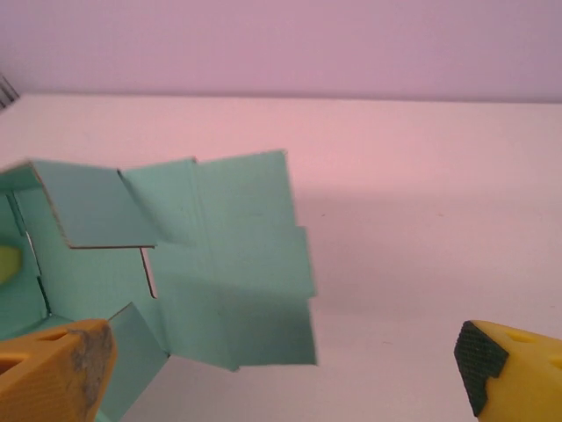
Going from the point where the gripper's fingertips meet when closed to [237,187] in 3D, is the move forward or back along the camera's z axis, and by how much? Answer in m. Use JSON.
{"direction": "forward", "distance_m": 0.049}

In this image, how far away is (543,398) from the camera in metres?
0.064

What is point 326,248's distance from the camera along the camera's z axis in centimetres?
37.7

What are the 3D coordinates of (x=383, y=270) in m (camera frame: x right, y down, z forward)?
(0.103, 0.061, 0.351)

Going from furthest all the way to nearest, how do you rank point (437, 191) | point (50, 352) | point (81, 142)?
point (81, 142) > point (437, 191) > point (50, 352)

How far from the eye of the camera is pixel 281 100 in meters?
0.588

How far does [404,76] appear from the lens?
0.526 meters

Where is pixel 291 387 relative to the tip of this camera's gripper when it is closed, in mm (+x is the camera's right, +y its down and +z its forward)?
(7, 113, 194)

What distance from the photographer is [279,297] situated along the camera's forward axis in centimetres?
14.8

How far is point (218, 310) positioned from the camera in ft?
0.528

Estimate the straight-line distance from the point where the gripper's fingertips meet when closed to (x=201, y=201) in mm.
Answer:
78

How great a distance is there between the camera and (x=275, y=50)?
53.5 centimetres

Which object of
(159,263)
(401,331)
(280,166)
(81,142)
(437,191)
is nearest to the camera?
(280,166)

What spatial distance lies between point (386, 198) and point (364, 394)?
0.731ft

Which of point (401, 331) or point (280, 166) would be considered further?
point (401, 331)

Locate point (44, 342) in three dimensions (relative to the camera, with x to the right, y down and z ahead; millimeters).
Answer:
(-54, 30, 77)

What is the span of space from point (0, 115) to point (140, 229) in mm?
741

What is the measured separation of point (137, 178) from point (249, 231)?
0.062 m

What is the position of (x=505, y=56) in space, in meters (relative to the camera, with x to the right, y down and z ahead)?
(0.310, -0.214, 0.473)

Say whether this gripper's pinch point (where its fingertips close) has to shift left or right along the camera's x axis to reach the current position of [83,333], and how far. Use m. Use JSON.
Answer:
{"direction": "left", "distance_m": 0.049}

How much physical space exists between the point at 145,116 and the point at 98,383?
1.944 feet

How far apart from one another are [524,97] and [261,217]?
55.1 cm

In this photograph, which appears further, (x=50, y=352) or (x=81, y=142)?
(x=81, y=142)

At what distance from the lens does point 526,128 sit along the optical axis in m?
0.468

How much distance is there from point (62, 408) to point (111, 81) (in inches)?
27.66

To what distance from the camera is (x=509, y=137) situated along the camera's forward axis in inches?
18.16
